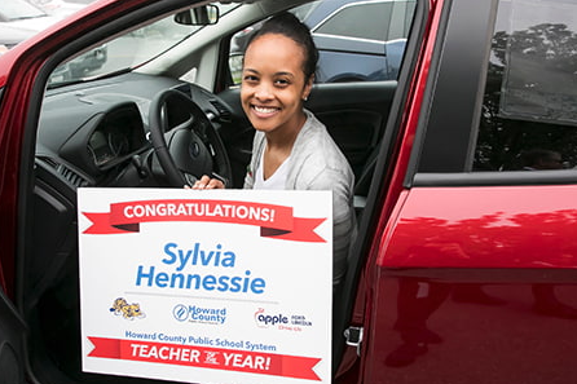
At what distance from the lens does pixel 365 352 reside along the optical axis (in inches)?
52.6

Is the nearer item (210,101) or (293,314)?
(293,314)

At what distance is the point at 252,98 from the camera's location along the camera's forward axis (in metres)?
1.65

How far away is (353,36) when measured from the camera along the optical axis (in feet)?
11.1

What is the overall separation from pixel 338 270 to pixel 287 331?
21cm

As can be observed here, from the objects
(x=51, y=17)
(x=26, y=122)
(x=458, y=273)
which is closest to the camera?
(x=458, y=273)

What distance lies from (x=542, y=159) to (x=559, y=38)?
0.78 feet

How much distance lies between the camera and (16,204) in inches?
66.5

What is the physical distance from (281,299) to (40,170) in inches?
34.1

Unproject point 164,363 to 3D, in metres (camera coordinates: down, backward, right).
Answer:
(0.42, -1.55, -0.30)

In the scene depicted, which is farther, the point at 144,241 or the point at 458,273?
the point at 144,241

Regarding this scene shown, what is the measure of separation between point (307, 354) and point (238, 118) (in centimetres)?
176

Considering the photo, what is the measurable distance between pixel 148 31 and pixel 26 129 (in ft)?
4.97

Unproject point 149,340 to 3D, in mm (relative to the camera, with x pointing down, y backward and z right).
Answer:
(363, -1549, -340)

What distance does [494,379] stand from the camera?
124 cm

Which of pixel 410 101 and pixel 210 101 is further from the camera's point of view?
pixel 210 101

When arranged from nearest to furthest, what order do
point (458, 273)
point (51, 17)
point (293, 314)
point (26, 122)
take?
point (458, 273), point (293, 314), point (26, 122), point (51, 17)

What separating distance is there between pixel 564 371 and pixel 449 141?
1.58 ft

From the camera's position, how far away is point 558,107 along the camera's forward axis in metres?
1.25

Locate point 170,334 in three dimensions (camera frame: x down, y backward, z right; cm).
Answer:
(34, -153, -29)

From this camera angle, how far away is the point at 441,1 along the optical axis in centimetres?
131

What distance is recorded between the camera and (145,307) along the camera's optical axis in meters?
1.54

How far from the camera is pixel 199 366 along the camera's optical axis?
153cm
